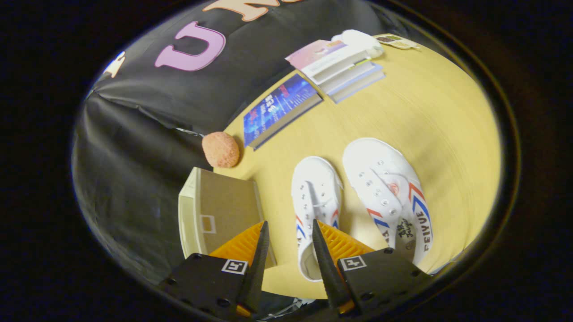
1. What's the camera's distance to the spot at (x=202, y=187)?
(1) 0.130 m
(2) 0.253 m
(2)
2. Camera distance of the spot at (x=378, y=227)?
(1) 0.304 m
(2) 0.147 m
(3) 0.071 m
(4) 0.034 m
(2)
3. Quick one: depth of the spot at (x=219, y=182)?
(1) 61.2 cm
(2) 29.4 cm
(2)
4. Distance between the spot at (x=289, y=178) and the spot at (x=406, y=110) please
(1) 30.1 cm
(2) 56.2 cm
(1)
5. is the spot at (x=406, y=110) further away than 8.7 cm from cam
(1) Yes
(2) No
(1)
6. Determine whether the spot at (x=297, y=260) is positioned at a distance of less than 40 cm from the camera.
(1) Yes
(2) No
(1)
